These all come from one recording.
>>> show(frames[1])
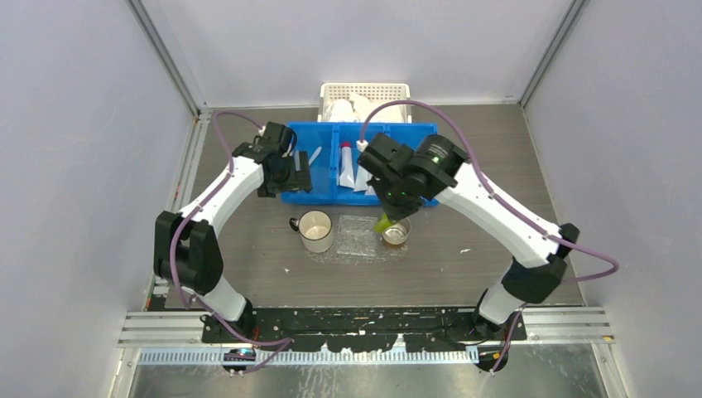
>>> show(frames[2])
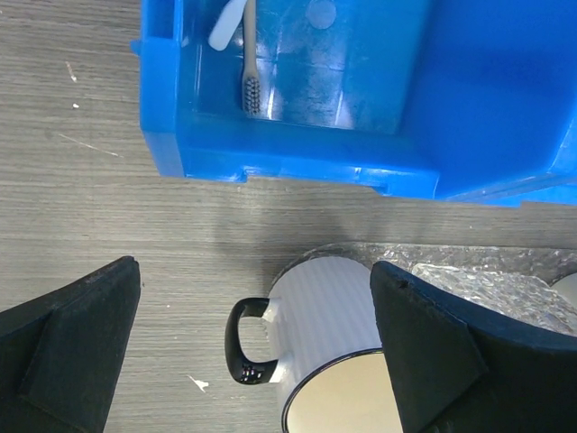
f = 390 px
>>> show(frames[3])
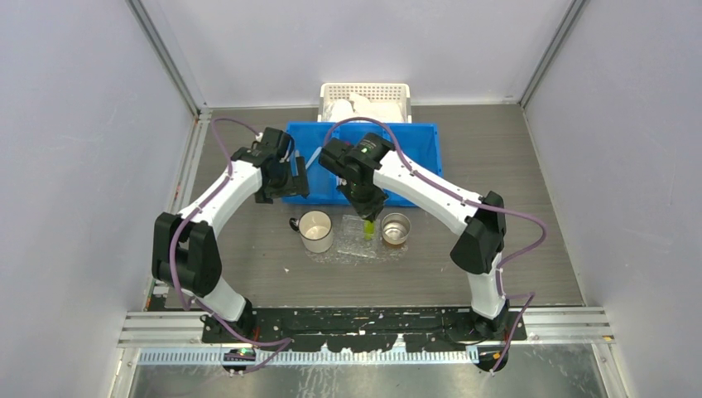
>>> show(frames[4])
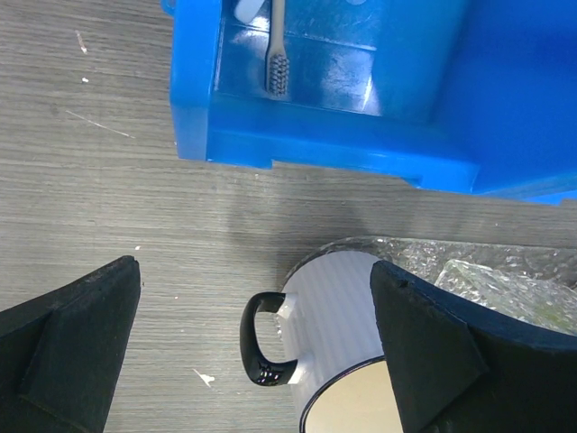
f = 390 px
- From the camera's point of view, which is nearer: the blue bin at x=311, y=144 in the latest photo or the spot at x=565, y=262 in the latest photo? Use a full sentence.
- Comparing the blue bin at x=311, y=144 in the latest photo with the spot at x=565, y=262 in the latest photo, the nearer to the camera is the blue bin at x=311, y=144 in the latest photo.
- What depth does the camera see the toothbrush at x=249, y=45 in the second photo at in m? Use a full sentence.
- Seen from the camera, the toothbrush at x=249, y=45 in the second photo lies at a depth of 0.203 m.
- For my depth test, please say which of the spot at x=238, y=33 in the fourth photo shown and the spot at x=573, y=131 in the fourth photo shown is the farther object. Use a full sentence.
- Of the spot at x=238, y=33 in the fourth photo shown and the spot at x=573, y=131 in the fourth photo shown, the one with the larger depth is the spot at x=238, y=33 in the fourth photo shown.
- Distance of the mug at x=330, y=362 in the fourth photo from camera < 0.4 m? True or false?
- True.
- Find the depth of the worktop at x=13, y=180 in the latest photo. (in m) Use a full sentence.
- From where the picture was taken, the worktop at x=13, y=180 in the latest photo is about 0.208 m away.
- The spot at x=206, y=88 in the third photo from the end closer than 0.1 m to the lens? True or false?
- False.
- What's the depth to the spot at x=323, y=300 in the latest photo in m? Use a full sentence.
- From the lens, the spot at x=323, y=300 in the latest photo is about 0.216 m away.
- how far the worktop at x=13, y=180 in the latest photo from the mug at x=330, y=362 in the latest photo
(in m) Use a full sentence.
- The real-world distance between the worktop at x=13, y=180 in the latest photo and the mug at x=330, y=362 in the latest photo is approximately 0.198 m.
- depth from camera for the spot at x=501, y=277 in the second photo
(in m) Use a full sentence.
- The spot at x=501, y=277 in the second photo lies at roughly 0.305 m from the camera.
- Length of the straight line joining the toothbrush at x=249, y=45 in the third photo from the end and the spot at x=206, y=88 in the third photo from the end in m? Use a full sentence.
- As the crow flies, the toothbrush at x=249, y=45 in the third photo from the end to the spot at x=206, y=88 in the third photo from the end is 0.033 m.
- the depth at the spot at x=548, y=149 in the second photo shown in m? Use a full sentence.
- Relative to the camera, the spot at x=548, y=149 in the second photo shown sits at a depth of 0.144 m.
